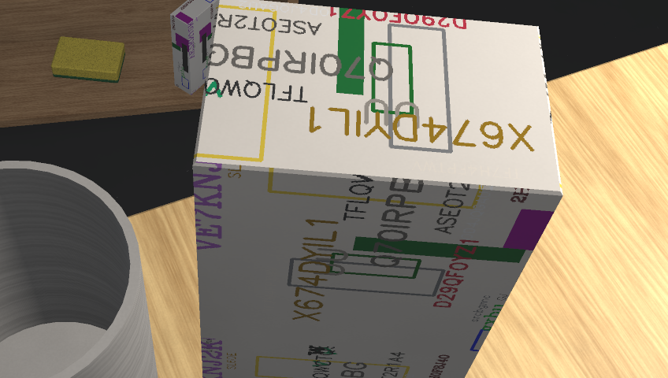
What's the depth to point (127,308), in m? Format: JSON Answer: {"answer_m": 0.257}
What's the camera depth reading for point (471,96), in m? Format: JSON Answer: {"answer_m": 0.250}
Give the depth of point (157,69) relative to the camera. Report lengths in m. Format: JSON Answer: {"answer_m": 1.625}
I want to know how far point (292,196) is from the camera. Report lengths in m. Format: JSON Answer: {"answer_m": 0.238}
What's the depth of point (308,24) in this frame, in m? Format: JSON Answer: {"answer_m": 0.259}
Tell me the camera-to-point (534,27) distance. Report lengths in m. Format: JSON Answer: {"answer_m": 0.268}
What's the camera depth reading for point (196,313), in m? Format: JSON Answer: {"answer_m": 0.379}
